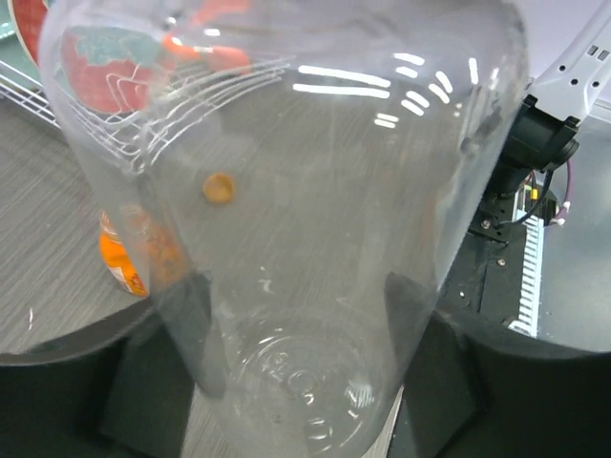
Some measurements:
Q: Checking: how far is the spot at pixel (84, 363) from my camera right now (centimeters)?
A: 6.3 cm
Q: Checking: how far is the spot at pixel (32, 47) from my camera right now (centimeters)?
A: 40.7 cm
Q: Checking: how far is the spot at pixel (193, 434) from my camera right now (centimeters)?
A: 33.6 cm
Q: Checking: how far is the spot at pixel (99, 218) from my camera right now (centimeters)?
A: 44.4 cm
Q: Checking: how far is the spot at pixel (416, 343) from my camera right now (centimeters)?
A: 11.2 cm
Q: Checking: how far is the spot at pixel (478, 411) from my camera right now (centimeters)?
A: 7.2 cm
